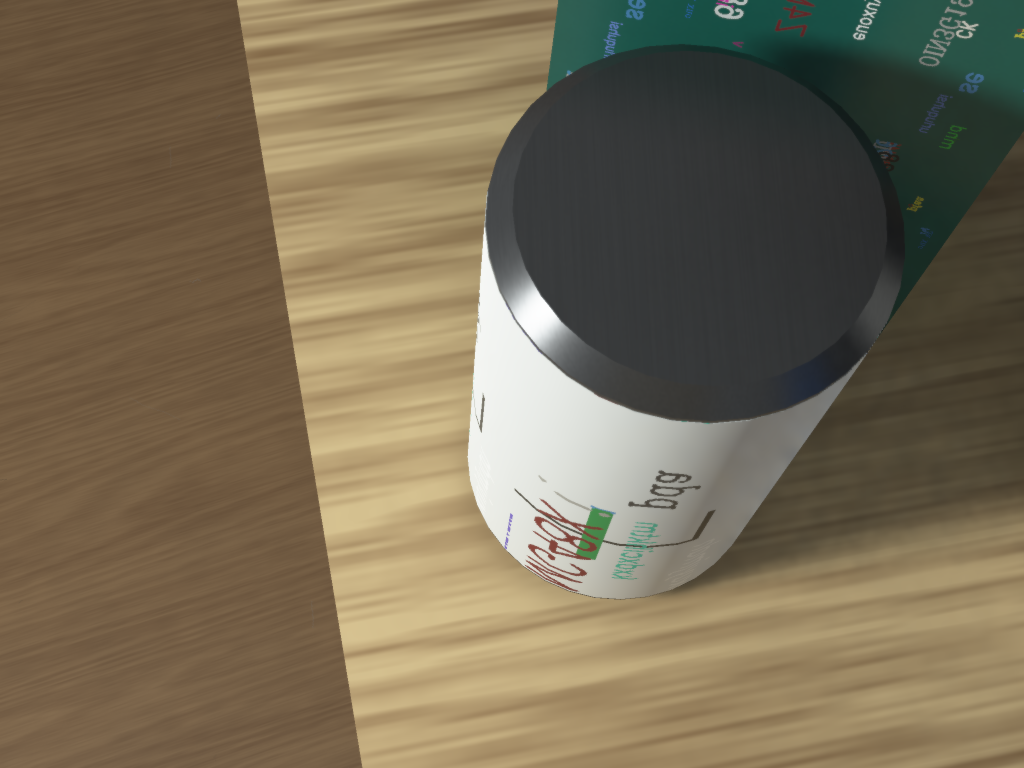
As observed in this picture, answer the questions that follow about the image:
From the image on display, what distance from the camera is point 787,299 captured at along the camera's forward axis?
0.224m

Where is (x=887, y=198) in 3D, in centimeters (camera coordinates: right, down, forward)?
(5.9, -2.9, 23.3)

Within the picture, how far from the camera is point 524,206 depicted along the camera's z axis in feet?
0.746

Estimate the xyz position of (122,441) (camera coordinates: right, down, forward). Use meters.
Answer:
(-0.274, 0.040, 1.045)

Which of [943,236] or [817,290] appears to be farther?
[943,236]

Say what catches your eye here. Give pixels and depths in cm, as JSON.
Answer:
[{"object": "can", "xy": [668, 309], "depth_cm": 22.2}]

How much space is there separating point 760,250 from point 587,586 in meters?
0.114

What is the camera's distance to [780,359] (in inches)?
8.67

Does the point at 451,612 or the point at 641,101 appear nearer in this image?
the point at 641,101

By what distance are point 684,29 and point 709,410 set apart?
0.077 meters

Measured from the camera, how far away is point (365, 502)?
33.6 centimetres

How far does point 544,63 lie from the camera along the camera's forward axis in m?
0.381

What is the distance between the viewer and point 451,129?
372 mm

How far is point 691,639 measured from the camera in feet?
1.076

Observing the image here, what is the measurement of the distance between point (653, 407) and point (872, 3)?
0.259ft

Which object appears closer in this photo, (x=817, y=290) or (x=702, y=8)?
(x=817, y=290)

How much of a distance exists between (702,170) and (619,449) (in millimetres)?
46

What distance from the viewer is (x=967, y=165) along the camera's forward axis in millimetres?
279
